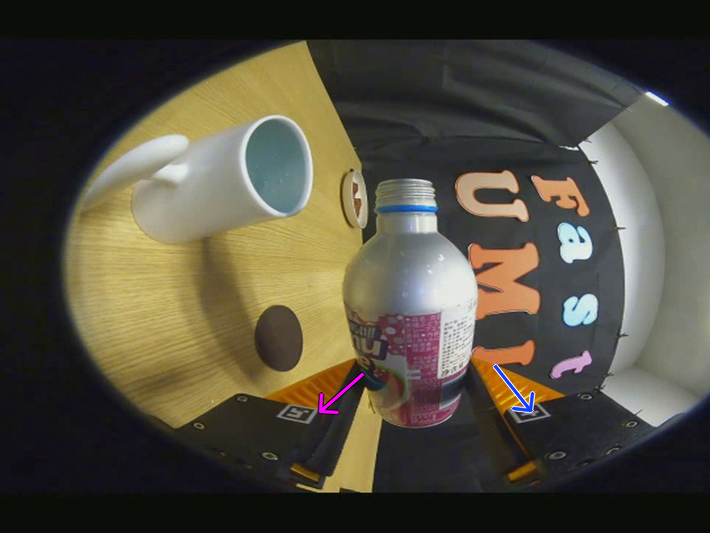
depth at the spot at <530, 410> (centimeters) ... 5
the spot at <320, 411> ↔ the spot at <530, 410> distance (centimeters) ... 8
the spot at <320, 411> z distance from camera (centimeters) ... 8
